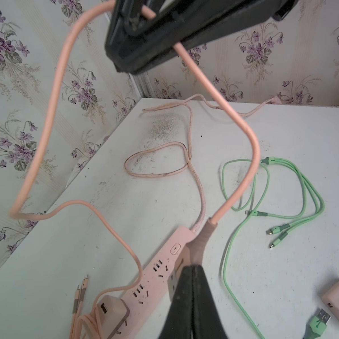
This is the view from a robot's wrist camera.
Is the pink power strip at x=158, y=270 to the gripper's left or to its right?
Left
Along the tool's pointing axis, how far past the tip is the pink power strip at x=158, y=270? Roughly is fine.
Approximately 14 centimetres
